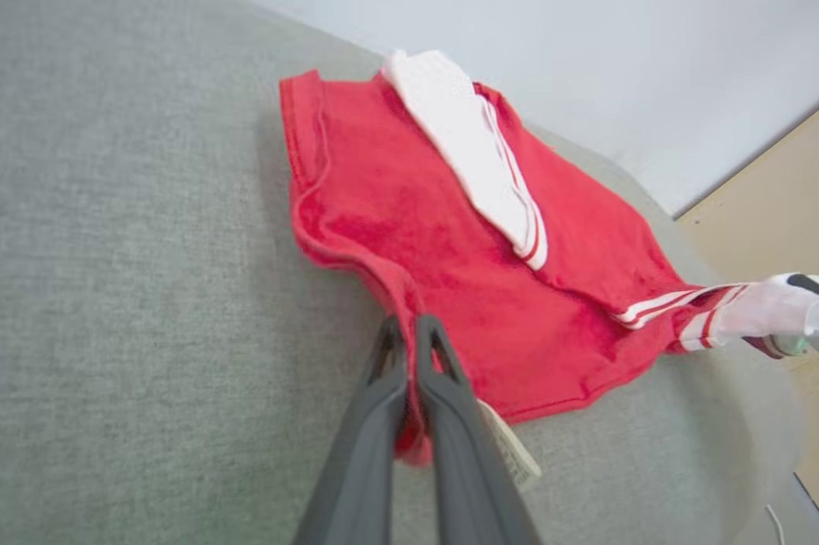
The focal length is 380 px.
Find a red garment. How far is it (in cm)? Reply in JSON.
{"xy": [387, 223], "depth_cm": 15.9}
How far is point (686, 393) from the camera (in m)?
0.264
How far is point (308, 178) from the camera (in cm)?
14.3
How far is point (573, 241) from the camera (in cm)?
23.1
